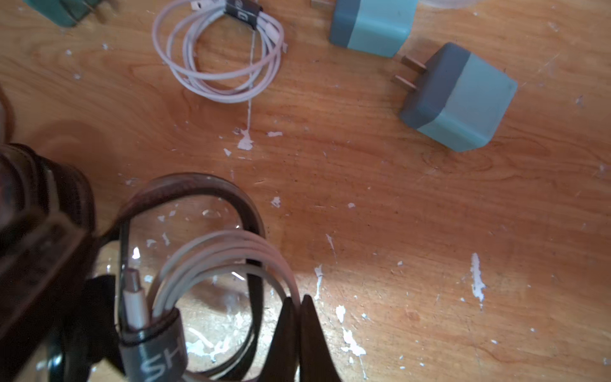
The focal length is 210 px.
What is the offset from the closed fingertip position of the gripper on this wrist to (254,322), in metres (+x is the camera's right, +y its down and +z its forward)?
(-0.030, 0.033, 0.045)

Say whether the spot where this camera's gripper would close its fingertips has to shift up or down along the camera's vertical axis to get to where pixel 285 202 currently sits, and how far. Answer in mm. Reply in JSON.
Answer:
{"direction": "up", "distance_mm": 40}

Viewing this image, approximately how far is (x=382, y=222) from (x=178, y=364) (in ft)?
0.420

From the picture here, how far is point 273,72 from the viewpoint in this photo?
5.69 inches

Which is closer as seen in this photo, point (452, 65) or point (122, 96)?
point (452, 65)

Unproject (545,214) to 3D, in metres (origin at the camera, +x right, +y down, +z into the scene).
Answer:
(0.164, 0.018, 0.142)

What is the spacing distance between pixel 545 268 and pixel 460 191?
7.1 centimetres

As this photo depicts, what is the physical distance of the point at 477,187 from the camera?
0.144 meters

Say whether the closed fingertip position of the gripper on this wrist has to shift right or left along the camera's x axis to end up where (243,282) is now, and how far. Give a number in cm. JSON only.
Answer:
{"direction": "left", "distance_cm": 3.8}

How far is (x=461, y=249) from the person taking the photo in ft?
0.468

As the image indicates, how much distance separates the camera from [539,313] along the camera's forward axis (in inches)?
5.50

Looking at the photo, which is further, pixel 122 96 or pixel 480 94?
pixel 122 96

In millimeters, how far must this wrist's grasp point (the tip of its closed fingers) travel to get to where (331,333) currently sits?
67

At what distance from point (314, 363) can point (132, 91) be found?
0.190m

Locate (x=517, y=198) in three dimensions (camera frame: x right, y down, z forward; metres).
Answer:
(0.146, 0.007, 0.143)

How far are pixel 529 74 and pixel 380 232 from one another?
14.3 cm

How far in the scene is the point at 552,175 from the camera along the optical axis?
0.142m

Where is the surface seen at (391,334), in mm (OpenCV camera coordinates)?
(62, 92, 143)

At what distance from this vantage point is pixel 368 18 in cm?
12.2

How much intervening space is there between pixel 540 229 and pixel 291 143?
17.5 centimetres

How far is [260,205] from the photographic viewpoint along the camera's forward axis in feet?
0.483

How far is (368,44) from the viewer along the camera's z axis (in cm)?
13.7

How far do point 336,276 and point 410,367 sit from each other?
7.4 centimetres

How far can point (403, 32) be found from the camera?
0.406ft

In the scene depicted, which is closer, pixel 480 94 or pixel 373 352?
pixel 480 94
